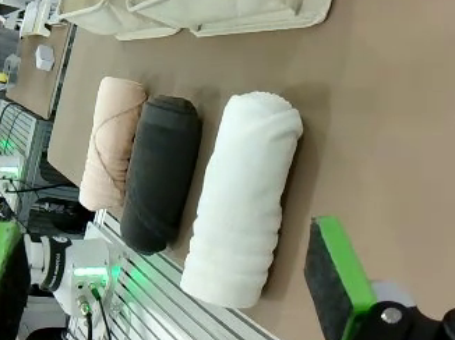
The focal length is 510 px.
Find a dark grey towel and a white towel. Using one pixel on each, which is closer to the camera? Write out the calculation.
Dark grey towel: at (168, 133), depth ≈ 63.2 cm
White towel: at (261, 128), depth ≈ 47.2 cm
Comparison: 47.2 < 63.2
Answer: white towel
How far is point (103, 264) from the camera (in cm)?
111.2
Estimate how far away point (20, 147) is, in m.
2.230
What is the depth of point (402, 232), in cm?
37.8
